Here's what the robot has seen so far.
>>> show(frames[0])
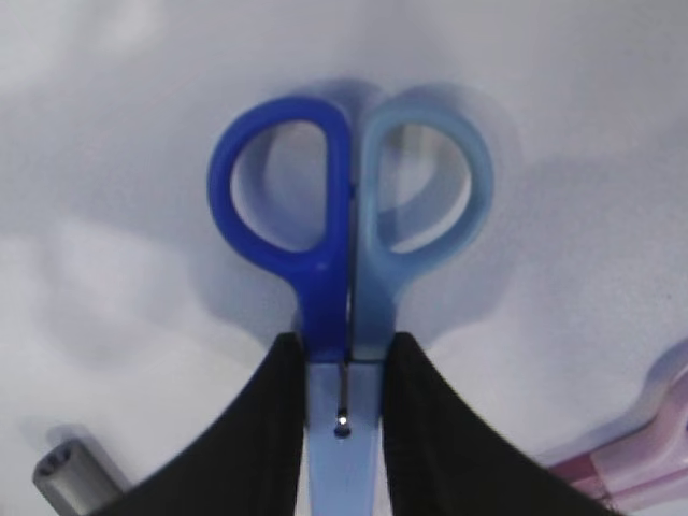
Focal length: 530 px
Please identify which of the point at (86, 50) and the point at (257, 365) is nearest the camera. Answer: point at (86, 50)
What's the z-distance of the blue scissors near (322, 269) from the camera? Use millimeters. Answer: 103
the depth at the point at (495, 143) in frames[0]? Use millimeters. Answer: 102
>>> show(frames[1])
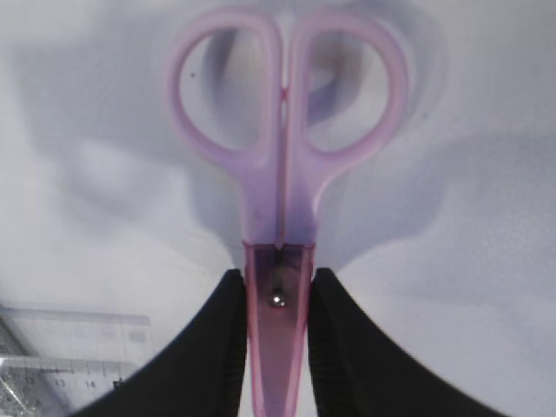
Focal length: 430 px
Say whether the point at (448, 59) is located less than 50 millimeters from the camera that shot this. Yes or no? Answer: No.
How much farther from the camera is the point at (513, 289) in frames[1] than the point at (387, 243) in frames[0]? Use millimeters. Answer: 20
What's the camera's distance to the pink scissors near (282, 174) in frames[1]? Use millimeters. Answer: 107
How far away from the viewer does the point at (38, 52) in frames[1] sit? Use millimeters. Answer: 102
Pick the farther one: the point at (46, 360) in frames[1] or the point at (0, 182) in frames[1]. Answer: point at (46, 360) in frames[1]
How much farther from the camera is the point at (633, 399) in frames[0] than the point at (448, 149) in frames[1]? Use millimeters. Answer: 21
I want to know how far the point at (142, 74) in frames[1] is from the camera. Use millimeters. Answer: 103
